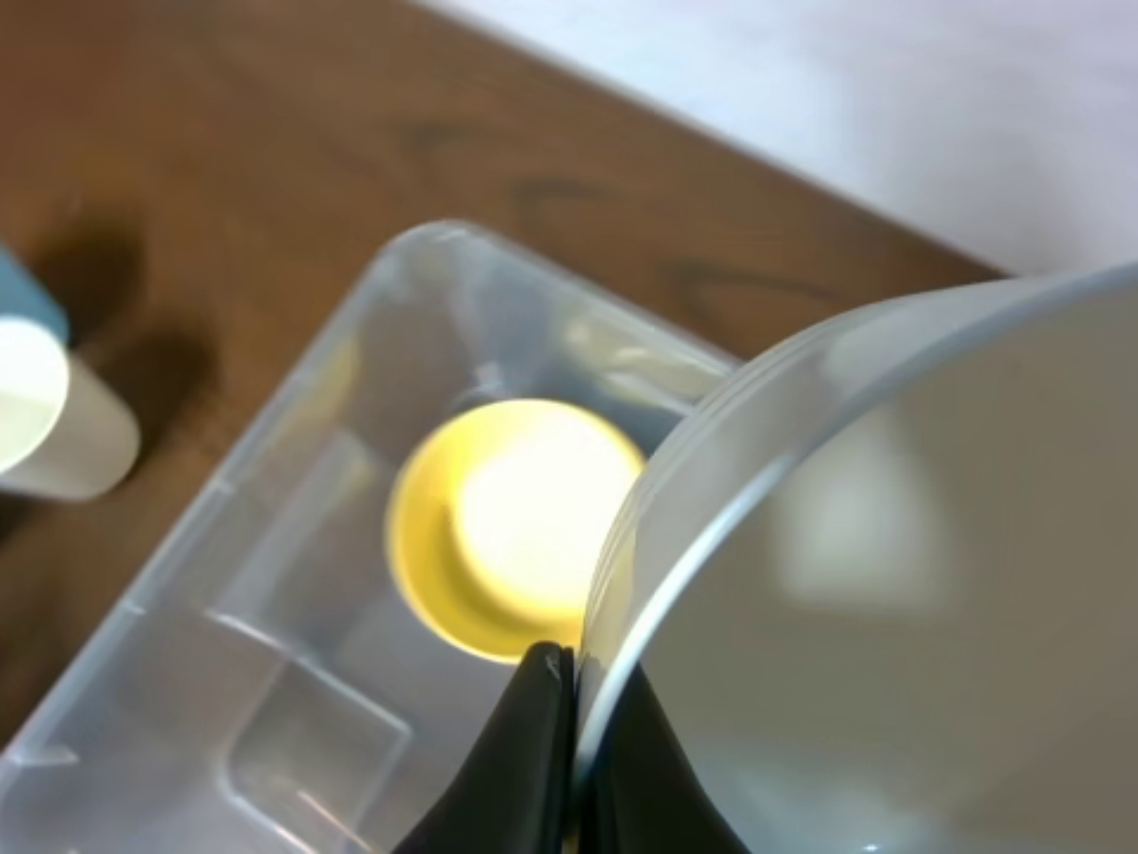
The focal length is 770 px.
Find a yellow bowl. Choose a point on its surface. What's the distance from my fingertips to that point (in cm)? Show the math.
Where the fingertips would meet: pixel (569, 706), depth ≈ 9.5 cm
Yellow bowl: pixel (513, 485), depth ≈ 37.9 cm
Forward = object depth − fingertip depth = 37.9 − 9.5 = 28.4 cm
Right of the fingertips ≈ -2.8 cm
Down from the fingertips ≈ -0.5 cm
Straight-line distance = √(forward² + right² + down²) = √(28.4² + (-2.8)² + (-0.5)²) = 28.5 cm
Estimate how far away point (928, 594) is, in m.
0.13
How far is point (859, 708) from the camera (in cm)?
13.7
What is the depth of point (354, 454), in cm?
33.6
